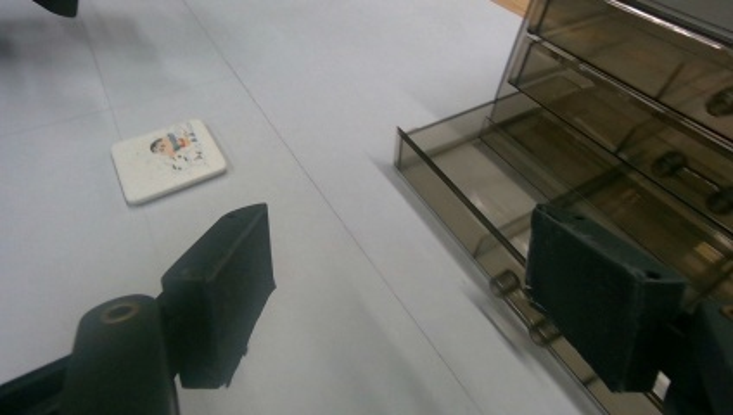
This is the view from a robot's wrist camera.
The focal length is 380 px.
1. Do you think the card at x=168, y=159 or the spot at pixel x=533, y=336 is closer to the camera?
spot at pixel x=533, y=336
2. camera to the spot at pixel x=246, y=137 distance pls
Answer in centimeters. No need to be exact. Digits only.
25
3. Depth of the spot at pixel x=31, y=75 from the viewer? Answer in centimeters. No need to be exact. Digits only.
28
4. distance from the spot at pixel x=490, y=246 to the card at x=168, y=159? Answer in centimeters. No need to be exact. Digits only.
19
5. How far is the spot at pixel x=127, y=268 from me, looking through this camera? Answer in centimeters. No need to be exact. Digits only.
18
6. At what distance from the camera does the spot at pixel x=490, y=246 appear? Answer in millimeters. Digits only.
176
